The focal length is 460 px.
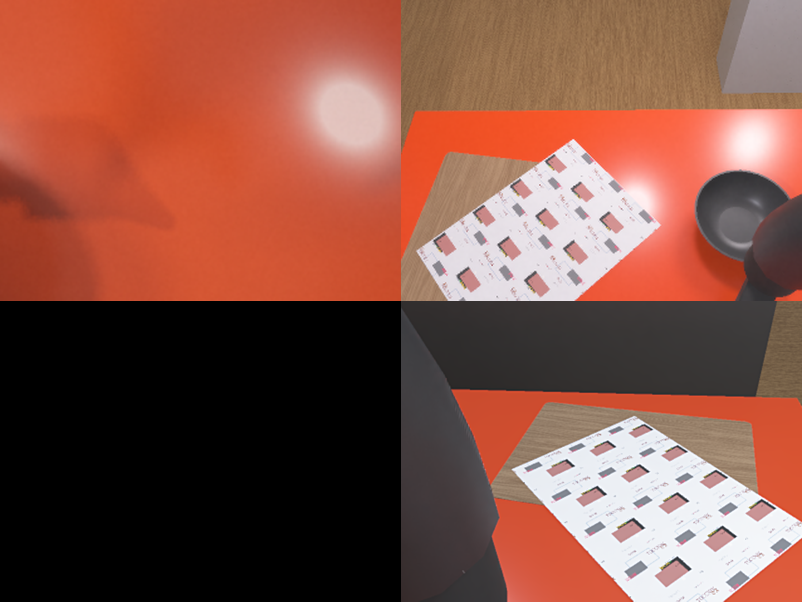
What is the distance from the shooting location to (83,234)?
0.174 meters

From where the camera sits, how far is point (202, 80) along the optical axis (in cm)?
15.9

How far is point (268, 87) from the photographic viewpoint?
0.165m

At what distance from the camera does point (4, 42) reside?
0.140m

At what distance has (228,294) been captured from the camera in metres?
0.199

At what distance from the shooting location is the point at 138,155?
0.165 metres

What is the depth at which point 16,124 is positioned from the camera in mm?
152

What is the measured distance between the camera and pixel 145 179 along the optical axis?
0.557 feet

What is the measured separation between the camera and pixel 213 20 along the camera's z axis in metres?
0.152
